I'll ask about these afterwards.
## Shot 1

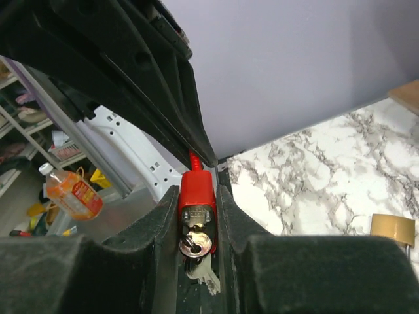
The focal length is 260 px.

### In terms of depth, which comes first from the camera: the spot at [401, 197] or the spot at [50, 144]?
The spot at [401, 197].

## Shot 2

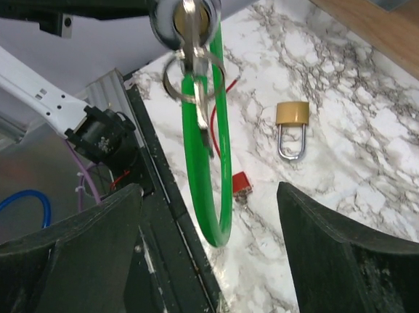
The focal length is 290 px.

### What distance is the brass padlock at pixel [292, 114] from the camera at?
About 49.5 centimetres.

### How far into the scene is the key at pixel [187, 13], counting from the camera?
About 8.8 centimetres.

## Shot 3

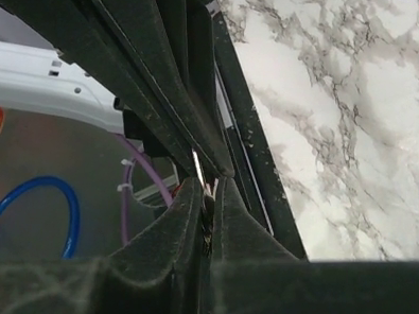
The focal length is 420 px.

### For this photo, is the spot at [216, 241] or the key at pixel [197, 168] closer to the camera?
The spot at [216, 241].

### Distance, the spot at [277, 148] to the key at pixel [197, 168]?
About 31.7 centimetres.

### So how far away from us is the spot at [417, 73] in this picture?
About 41.6 centimetres.

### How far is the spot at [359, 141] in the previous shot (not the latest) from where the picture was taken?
About 45.0 centimetres.

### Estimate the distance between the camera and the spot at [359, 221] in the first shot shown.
About 44.1 centimetres.

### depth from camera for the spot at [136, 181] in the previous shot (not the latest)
About 55.6 centimetres.

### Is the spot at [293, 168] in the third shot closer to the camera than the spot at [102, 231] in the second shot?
No.

